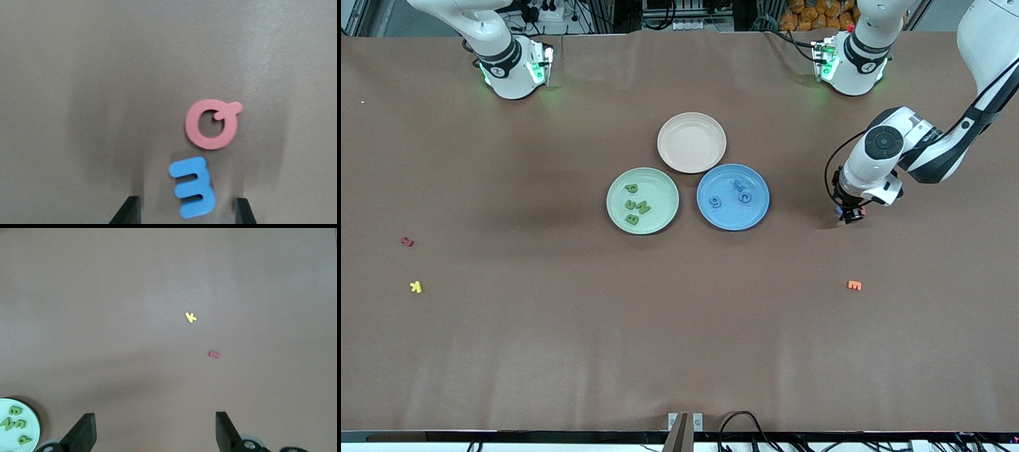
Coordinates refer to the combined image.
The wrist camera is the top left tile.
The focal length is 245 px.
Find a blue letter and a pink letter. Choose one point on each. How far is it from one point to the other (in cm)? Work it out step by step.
Blue letter: at (193, 186), depth ≈ 15.6 cm
Pink letter: at (212, 124), depth ≈ 16.2 cm
Difference across the image ≈ 4.2 cm
Depth difference = 16.2 − 15.6 = 0.6 cm
Distance = √(difference across the image² + depth difference²) = √(4.2² + 0.6²) = 4.2 cm
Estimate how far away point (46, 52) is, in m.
0.162
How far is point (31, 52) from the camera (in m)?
0.162
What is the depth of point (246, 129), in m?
0.163
